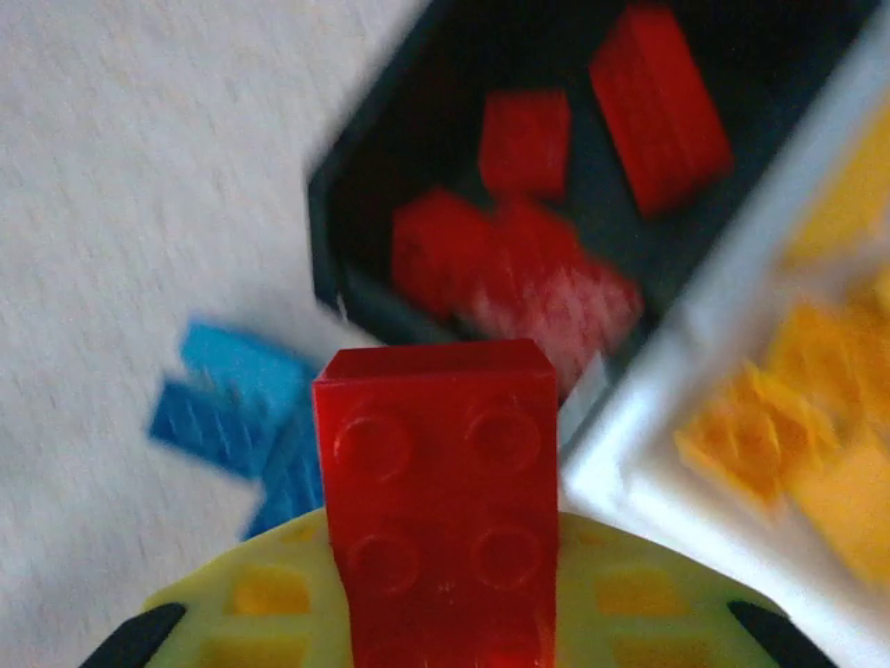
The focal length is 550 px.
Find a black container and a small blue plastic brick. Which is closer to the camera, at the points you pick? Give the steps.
Black container: pixel (765, 56), depth ≈ 19.6 cm
Small blue plastic brick: pixel (202, 425), depth ≈ 24.0 cm
Compare the depths: 19.6 < 24.0
Closer: black container
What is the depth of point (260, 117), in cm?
28.1
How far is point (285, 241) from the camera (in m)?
0.267
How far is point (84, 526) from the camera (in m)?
0.279
